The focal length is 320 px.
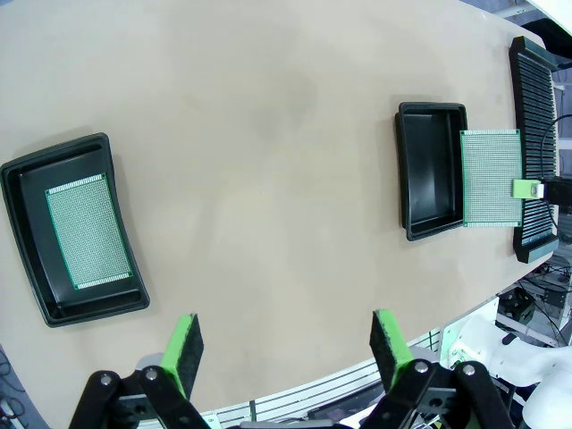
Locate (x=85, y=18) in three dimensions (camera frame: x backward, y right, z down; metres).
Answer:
(-0.265, -0.231, -0.229)

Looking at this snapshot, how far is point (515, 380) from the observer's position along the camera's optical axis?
0.573 meters

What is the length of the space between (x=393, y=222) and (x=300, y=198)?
0.151m

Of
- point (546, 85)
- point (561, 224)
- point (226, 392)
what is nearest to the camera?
point (226, 392)

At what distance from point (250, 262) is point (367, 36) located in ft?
1.119

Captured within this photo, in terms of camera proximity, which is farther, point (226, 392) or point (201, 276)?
point (226, 392)

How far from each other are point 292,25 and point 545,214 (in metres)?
0.682

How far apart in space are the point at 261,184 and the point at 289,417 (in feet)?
1.778

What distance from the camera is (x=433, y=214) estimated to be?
0.475 metres

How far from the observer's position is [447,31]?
0.432m

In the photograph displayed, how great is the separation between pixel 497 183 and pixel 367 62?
0.794ft

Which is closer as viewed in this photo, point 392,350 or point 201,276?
point 392,350

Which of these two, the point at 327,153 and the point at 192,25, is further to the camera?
the point at 327,153

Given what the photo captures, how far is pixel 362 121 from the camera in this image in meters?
0.404

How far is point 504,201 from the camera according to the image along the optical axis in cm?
37.1

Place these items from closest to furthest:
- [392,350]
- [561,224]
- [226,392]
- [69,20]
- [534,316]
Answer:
[392,350]
[69,20]
[226,392]
[561,224]
[534,316]

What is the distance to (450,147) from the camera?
1.516 ft

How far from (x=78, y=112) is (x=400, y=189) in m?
0.429

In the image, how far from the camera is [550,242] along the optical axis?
0.576 metres

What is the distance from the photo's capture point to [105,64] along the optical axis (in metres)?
0.288

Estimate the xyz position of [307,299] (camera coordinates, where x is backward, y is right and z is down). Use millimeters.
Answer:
(-421, 27, 109)

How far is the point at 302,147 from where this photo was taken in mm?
383

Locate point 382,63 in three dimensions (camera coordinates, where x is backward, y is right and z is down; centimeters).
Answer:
(-40.1, 13.4, -21.5)
